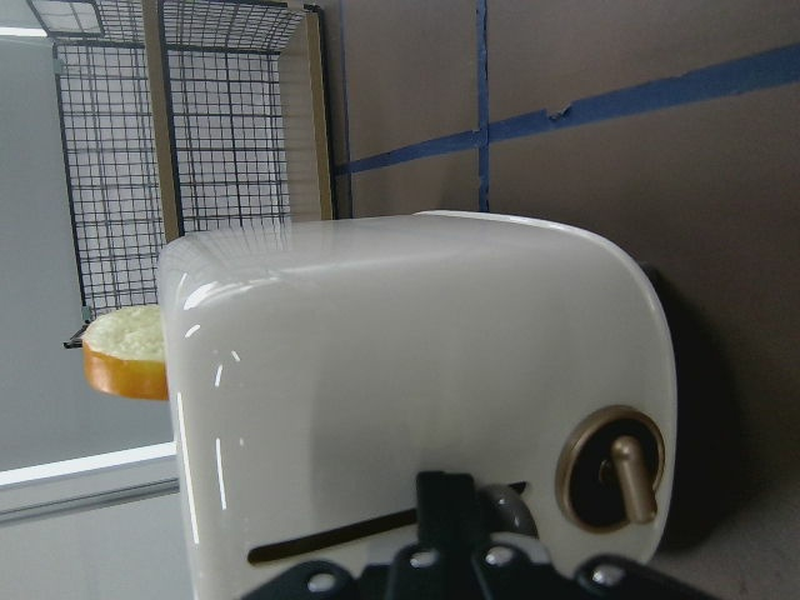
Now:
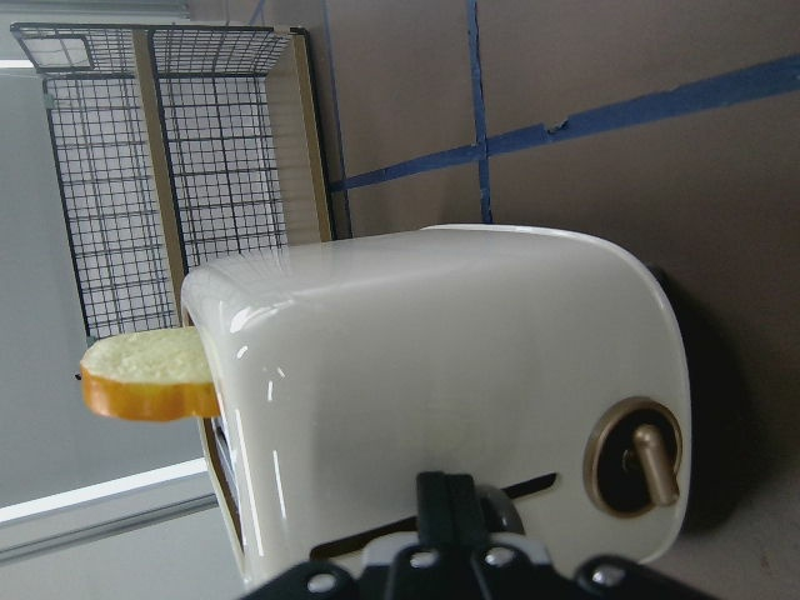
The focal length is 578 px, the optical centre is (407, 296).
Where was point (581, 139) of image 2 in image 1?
[584, 127]
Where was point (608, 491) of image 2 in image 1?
[580, 504]
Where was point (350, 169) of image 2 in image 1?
[355, 152]
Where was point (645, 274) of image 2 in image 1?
[638, 273]
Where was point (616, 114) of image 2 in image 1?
[621, 101]
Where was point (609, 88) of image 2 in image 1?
[615, 73]
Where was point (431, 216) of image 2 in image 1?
[430, 203]
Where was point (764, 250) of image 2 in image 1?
[767, 254]
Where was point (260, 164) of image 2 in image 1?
[268, 144]
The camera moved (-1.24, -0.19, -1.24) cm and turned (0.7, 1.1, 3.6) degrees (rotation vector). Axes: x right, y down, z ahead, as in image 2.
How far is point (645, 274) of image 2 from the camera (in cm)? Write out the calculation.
Match in image 1: (638, 273)
Lens distortion: small
Without the rotation = (638, 273) rotated by (-0.7, -1.1, -3.6) degrees = (623, 266)
Shift in x = 623 - 645 = -22 px
Pixels from centre = 623 - 407 = 216 px
Depth = (focal length * move right - pixels from centre * move ahead) / shift = (578 * (-1.24) - 216 * (-1.24)) / (-22) = (-716.72 - (-267.84)) / (-22) = -448.88 / (-22) = 20.4 cm
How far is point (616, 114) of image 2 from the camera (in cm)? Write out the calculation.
Match in image 1: (621, 101)
Lens distortion: small
Without the rotation = (621, 101) rotated by (-0.7, -1.1, -3.6) degrees = (595, 98)
Shift in x = 595 - 616 = -21 px
Pixels from centre = 595 - 407 = 188 px
Depth = (focal length * move right - pixels from centre * move ahead) / shift = (578 * (-1.24) - 188 * (-1.24)) / (-21) = (-716.72 - (-233.12)) / (-21) = -483.6 / (-21) = 23.0 cm
